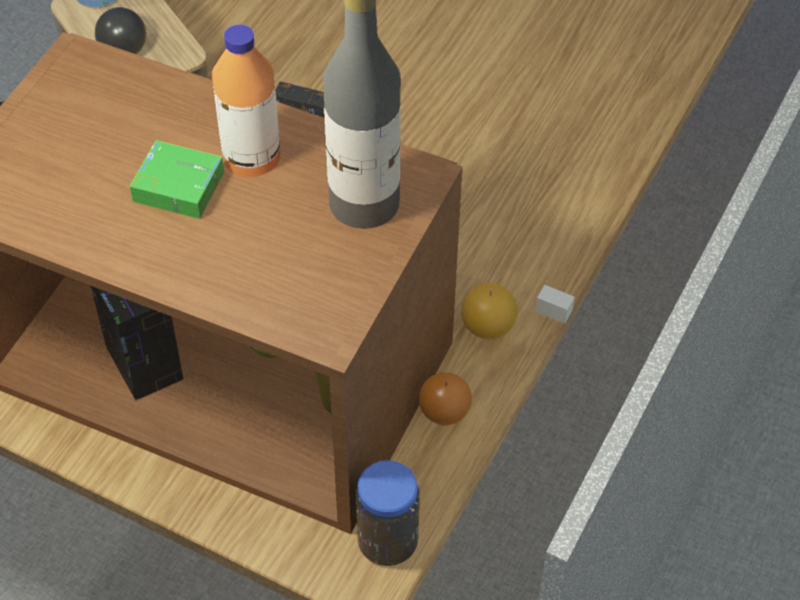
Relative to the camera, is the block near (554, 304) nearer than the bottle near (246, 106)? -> No
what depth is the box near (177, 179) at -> 163cm
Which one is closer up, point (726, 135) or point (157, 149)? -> Point (157, 149)
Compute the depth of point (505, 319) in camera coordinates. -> 191cm
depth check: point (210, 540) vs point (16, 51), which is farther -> Point (16, 51)
